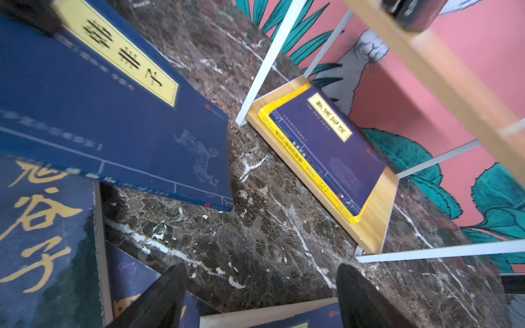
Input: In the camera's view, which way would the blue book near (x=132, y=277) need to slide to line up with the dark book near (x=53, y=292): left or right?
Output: Left
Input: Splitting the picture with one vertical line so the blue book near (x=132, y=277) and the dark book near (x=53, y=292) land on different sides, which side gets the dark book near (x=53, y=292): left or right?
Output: Left
